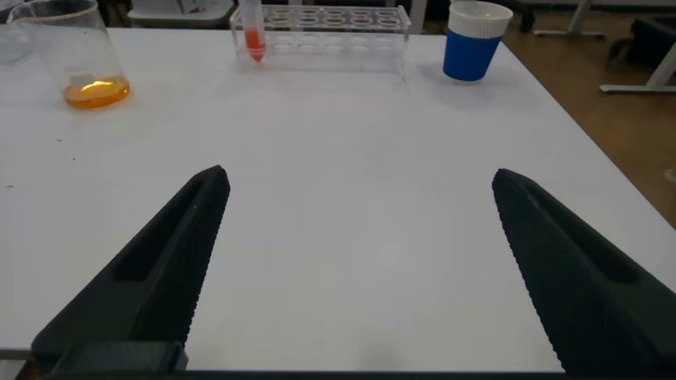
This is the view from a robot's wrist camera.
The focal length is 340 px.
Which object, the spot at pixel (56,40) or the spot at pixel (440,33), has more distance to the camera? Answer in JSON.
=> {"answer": "spot at pixel (440,33)"}
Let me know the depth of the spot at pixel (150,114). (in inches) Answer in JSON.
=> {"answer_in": 16.6}
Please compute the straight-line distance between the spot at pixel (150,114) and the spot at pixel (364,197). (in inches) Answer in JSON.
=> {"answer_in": 11.5}
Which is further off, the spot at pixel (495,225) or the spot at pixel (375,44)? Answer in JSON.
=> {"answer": "spot at pixel (375,44)"}
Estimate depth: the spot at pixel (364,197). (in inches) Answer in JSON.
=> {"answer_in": 12.8}
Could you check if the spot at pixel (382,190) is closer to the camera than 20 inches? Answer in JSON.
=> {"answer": true}
